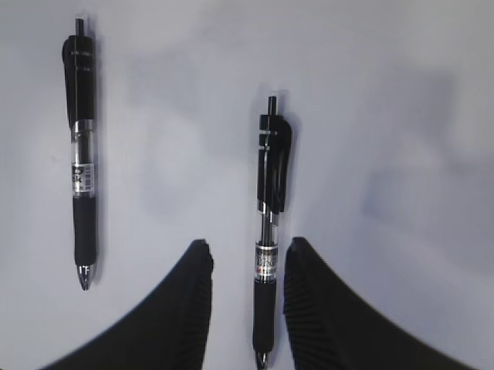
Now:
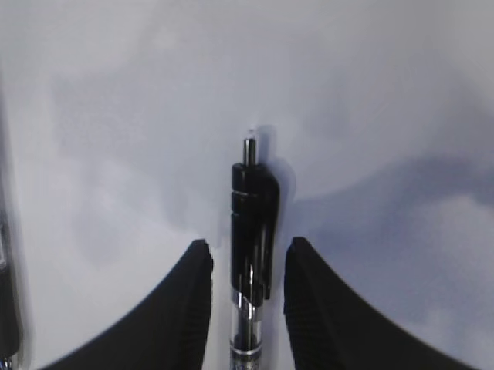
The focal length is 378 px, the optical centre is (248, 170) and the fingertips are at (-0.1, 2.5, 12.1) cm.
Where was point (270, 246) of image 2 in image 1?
[285, 171]
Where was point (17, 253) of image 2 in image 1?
[102, 187]
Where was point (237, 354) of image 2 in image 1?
[260, 249]
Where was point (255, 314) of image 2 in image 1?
[274, 219]
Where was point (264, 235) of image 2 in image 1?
[281, 161]
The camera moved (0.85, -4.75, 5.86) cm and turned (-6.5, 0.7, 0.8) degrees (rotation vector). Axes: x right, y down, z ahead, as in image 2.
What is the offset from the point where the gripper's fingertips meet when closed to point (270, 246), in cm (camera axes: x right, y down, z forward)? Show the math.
Match in image 1: (285, 171)
Lens distortion: small
Without the rotation = (285, 171) rotated by (6.5, -0.7, -0.8) degrees = (280, 127)
Disparity in y = 127 - 246 = -119 px
Pixels from centre = 127 - 170 = -43 px
Depth = (focal length * move down - pixels from centre * move ahead) / disparity = (378 * (-4.75) - (-43) * 5.86) / (-119) = (-1795.5 - (-251.98)) / (-119) = -1543.52 / (-119) = 13.0 cm
Right of the camera = (x - centre x) * depth / focal length = (270 - 248) * 13.0 / 378 = 0.8 cm
Down from the camera = (y - centre y) * depth / focal length = (246 - 170) * 13.0 / 378 = 2.6 cm
From the fingertips = (right, down, depth) - fingertips = (0.8, 2.6, 13.0) - (-0.1, 2.5, 12.1) = (0.9, 0.1, 0.9) cm
Between the fingers? maybe
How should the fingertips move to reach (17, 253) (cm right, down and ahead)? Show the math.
Match in image 1: (102, 187)
Lens distortion: small
Without the rotation = (102, 187) rotated by (6.5, -0.7, -0.8) degrees = (96, 146)
Disparity in y = 146 - 253 = -107 px
Pixels from centre = 146 - 170 = -24 px
Depth = (focal length * move down - pixels from centre * move ahead) / disparity = (378 * (-4.75) - (-24) * 5.86) / (-107) = (-1795.5 - (-140.64)) / (-107) = -1654.86 / (-107) = 15.5 cm
Right of the camera = (x - centre x) * depth / focal length = (17 - 248) * 15.5 / 378 = -9.5 cm
Down from the camera = (y - centre y) * depth / focal length = (253 - 170) * 15.5 / 378 = 3.4 cm
From the fingertips = (right, down, depth) - fingertips = (-9.5, 3.4, 15.5) - (-0.1, 2.5, 12.1) = (-9.4, 0.9, 3.4) cm
Between the fingers? no
